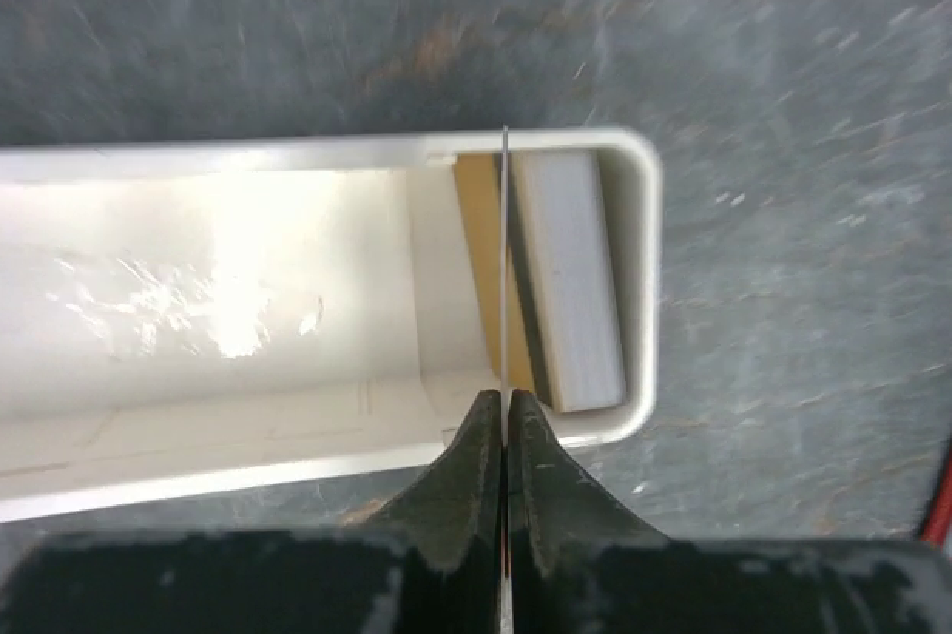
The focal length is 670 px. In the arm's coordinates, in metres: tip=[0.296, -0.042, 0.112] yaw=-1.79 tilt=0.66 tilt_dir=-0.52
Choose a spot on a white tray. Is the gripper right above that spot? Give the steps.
White tray: pixel (165, 320)
Going straight down, the gripper lands at: (443, 301)
Error right in the image ≈ -0.096 m
Error up in the image ≈ -0.001 m
Image right, in the arm's axes = (cos(yaw), sin(yaw)) = (cos(-1.79), sin(-1.79)) = (-0.217, -0.976)
Image up, in the arm's axes = (-sin(yaw), cos(yaw)) = (0.976, -0.217)
Move = error right × image right + error up × image up = -0.096 × (-0.217, -0.976) + (-0.001) × (0.976, -0.217) = (0.020, 0.094) m
Goal = tip + move = (0.296, -0.042) + (0.020, 0.094) = (0.316, 0.052) m
Distance to move = √(0.020² + 0.094²) = 0.096 m
Lined up (within 0.02 m)? 0.096 ≥ 0.02, so no
